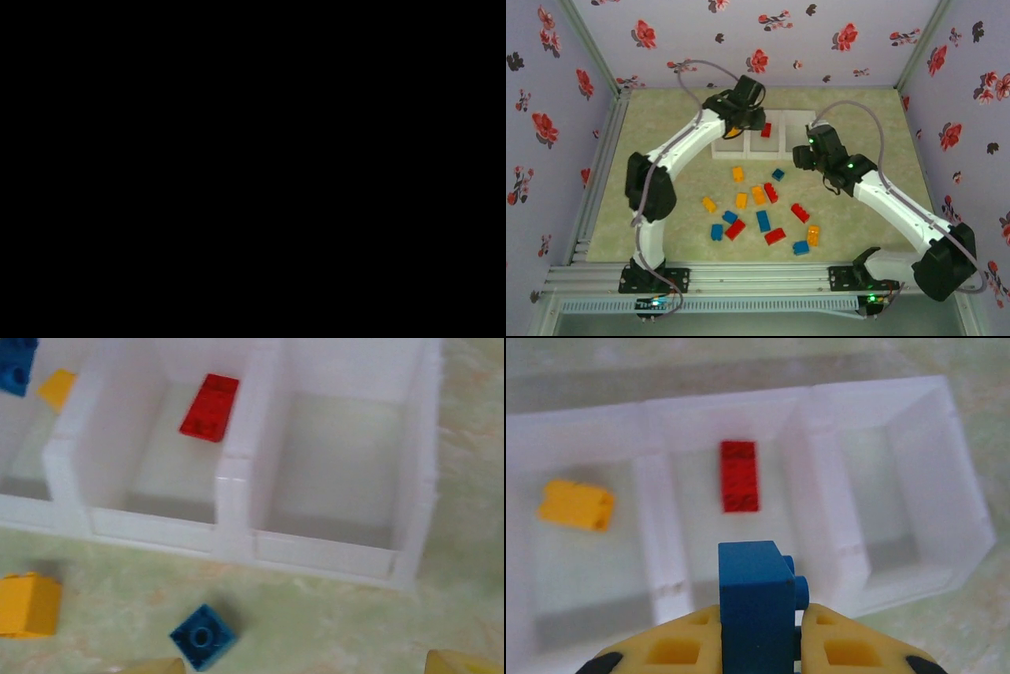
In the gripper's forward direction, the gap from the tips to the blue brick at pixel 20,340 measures 0.106 m.
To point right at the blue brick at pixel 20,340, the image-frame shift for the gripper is up.
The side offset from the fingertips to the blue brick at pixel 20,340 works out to 0.116 m left.
